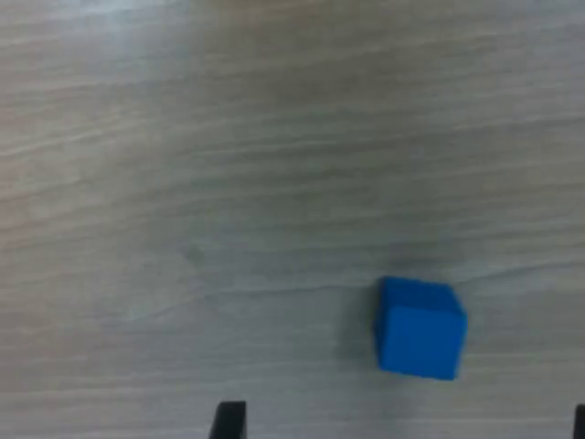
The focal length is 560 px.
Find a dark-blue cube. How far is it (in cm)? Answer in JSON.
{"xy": [421, 322], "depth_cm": 18.6}
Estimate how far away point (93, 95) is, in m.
0.198
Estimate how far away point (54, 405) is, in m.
0.235
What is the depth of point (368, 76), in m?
0.190
